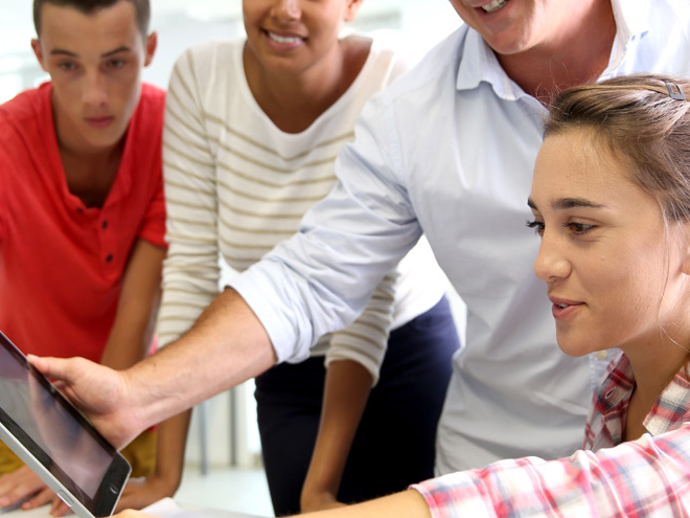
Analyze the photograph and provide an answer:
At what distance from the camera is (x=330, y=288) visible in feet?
4.55

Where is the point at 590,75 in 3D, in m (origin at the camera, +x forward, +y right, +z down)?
(1.36, 0.37, -0.27)

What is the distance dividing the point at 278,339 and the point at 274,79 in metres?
0.59

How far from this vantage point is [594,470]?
734 millimetres

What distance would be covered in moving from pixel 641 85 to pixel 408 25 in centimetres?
489

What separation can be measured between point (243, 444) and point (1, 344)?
4692mm

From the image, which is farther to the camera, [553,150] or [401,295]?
[401,295]

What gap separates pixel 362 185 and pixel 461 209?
170 mm

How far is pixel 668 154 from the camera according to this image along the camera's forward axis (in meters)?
0.98

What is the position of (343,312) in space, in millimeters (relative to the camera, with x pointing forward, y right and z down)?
(1407, -3, 83)

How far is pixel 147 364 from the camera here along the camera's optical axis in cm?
121

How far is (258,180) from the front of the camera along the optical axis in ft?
5.61

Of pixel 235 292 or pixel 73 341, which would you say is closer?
pixel 235 292

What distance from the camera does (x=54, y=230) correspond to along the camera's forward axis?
1828 mm

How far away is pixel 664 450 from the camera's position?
2.49ft

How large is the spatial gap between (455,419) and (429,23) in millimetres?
4601

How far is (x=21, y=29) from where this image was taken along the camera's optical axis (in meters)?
6.50

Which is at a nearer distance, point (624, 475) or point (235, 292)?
point (624, 475)

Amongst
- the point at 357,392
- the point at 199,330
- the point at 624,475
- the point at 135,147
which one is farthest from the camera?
the point at 135,147

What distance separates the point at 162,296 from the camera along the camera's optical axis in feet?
5.78

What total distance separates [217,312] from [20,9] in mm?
5372

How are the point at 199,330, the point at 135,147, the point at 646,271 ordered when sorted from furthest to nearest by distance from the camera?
1. the point at 135,147
2. the point at 199,330
3. the point at 646,271

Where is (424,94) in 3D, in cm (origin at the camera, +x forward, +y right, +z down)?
(140, 12, -26)
